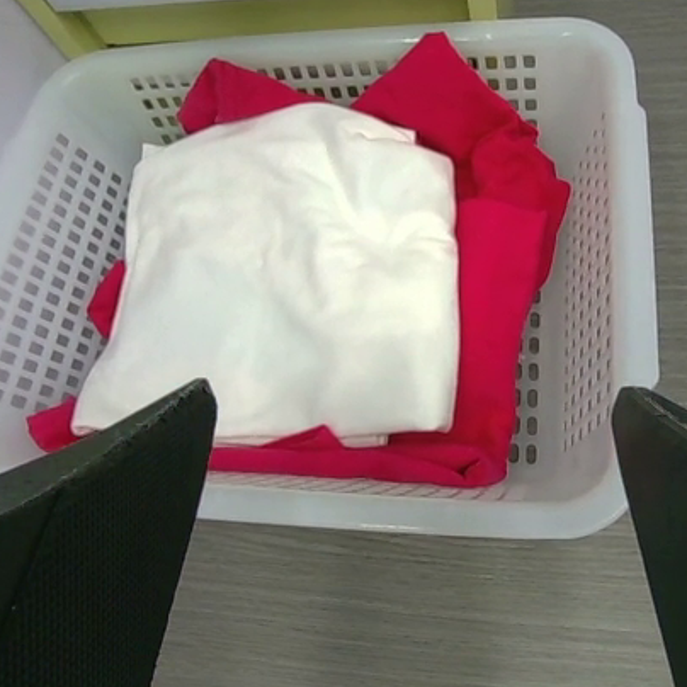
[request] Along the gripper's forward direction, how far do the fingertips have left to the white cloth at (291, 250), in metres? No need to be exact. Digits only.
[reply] 0.18
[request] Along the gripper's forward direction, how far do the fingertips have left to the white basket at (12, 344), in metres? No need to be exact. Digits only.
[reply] 0.14
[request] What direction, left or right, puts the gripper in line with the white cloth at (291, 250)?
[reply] left
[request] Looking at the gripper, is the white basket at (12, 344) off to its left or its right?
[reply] left
